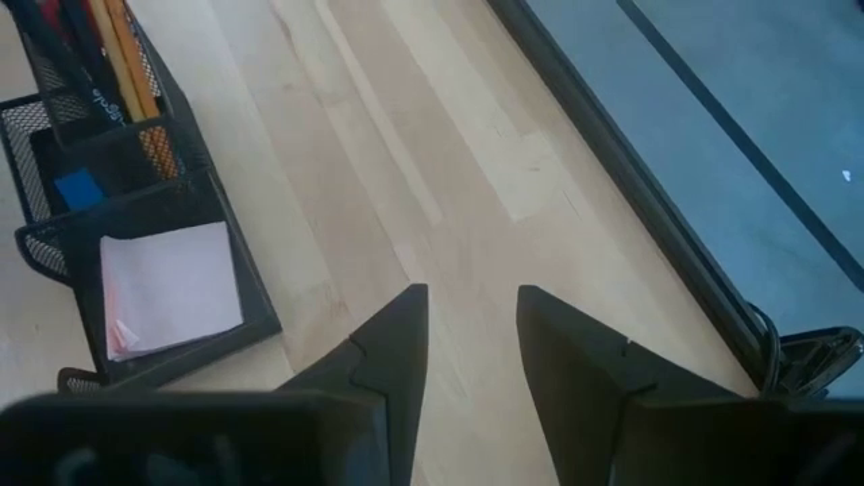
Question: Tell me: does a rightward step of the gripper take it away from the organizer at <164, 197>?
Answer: yes

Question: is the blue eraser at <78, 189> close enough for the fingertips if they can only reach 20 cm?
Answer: no

